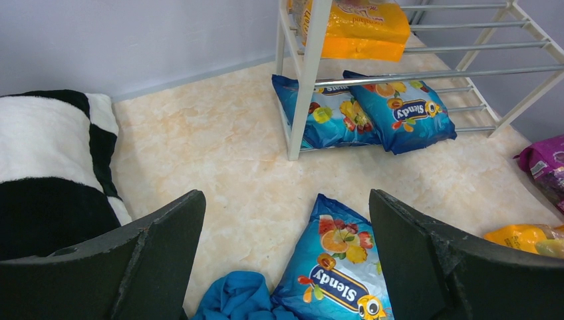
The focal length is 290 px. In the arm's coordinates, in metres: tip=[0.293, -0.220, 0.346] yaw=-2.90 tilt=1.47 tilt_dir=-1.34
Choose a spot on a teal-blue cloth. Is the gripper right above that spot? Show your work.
Teal-blue cloth: at (235, 300)
Going straight down, the gripper lands at: (269, 295)
Offset right in the image ≈ -0.046 m
Offset up in the image ≈ -0.006 m
Image right, in the arm's axes = (cos(yaw), sin(yaw)) = (cos(-2.90), sin(-2.90)) = (-0.971, -0.239)
Image up, in the arm's axes = (-sin(yaw), cos(yaw)) = (0.239, -0.971)
Move = offset right × image right + offset up × image up = -0.046 × (-0.971, -0.239) + (-0.006) × (0.239, -0.971) = (0.043, 0.017) m
Target = tip + move = (0.293, -0.220) + (0.043, 0.017) = (0.336, -0.203) m
Distance to move = √(0.043² + 0.017²) = 0.046 m
Lined up (within 0.02 m)? 0.046 ≥ 0.02, so no
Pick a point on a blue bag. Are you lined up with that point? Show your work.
Blue bag: at (332, 286)
Going straight down, the gripper lands at: (269, 295)
Offset right in the image ≈ 0.085 m
Offset up in the image ≈ 0.010 m
Image right, in the arm's axes = (cos(yaw), sin(yaw)) = (cos(-2.90), sin(-2.90)) = (-0.971, -0.239)
Image up, in the arm's axes = (-sin(yaw), cos(yaw)) = (0.239, -0.971)
Move = offset right × image right + offset up × image up = 0.085 × (-0.971, -0.239) + 0.010 × (0.239, -0.971) = (-0.080, -0.030) m
Target = tip + move = (0.293, -0.220) + (-0.080, -0.030) = (0.213, -0.250) m
Distance to move = √((-0.080)² + (-0.030)²) = 0.085 m
Lined up (within 0.02 m)? 0.085 ≥ 0.02, so no
